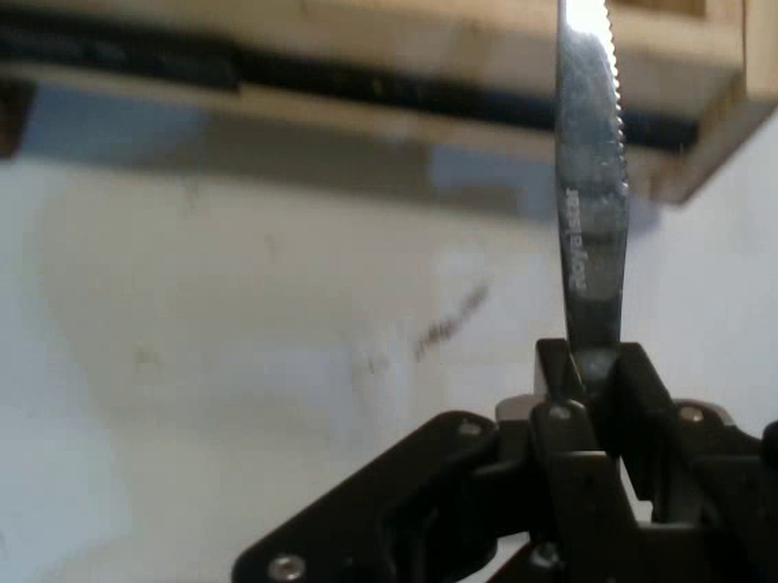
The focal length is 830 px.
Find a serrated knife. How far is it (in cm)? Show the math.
Pixel: (593, 169)
Endpoints: (555, 137), (623, 133)
Apparent size = √((623 - 555)² + (137 - 133)²) = 68 px
Physical size ≈ 1.4 cm
Distance from the camera = focal length × physical size / apparent size = 830 × 1.4 / 68 = 17.1 cm
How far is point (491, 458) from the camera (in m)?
0.14
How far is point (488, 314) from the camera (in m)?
0.38
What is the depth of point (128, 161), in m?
0.39
